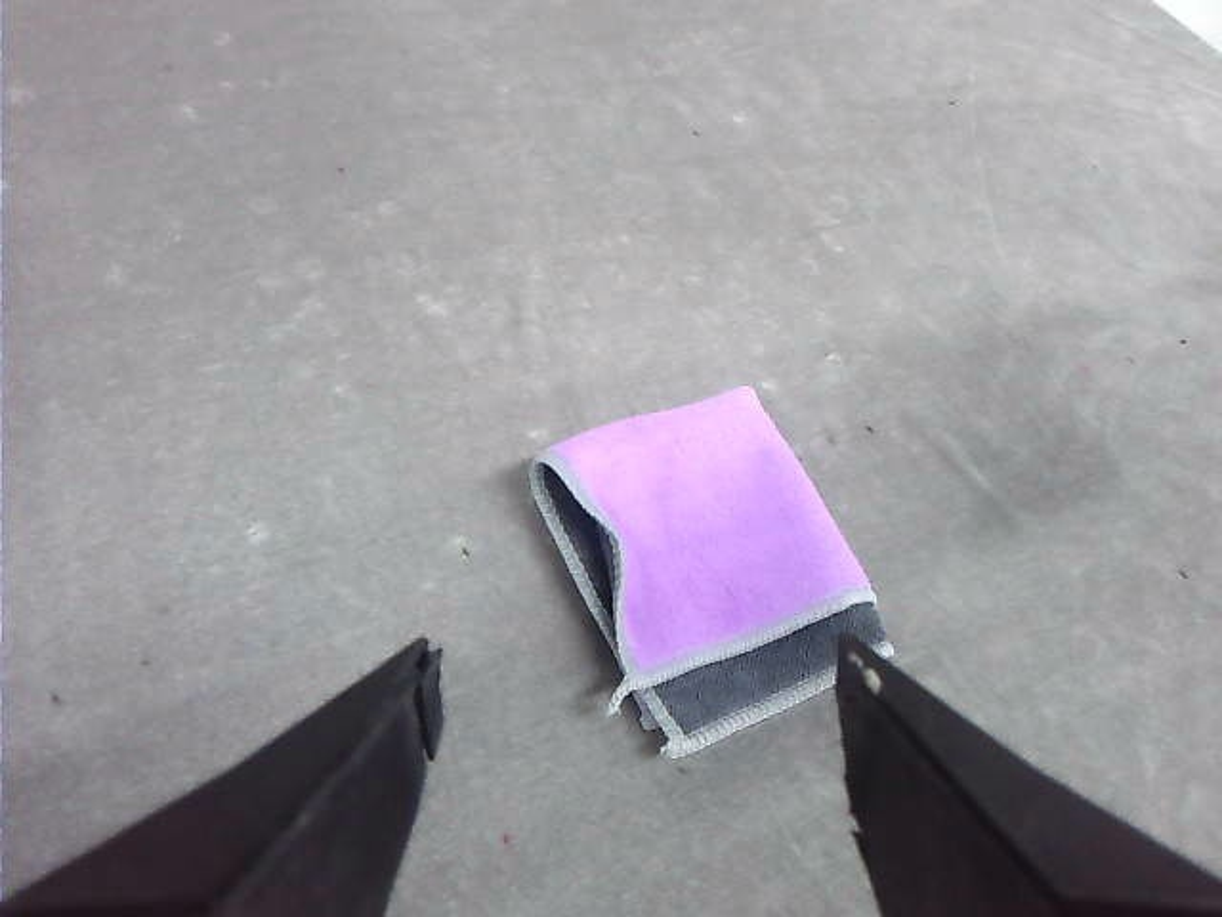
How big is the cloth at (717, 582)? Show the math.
True size ≈ 13.5 cm
Opposite edges: (656, 414), (766, 715)
Size in the image = sqrt((766 - 656)^2 + (715 - 414)^2) = 320 px
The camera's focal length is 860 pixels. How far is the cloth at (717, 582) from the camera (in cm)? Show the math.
Distance = focal length * true size / size in the image = 860 * 13.5 / 320 = 36.3 cm
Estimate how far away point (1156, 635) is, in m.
0.413
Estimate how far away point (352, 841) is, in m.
0.093
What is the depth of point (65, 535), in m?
0.327
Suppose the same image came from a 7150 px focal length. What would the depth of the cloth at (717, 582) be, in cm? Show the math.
Distance = focal length * true size / size in the image = 7150 * 13.5 / 320 = 301.6 cm
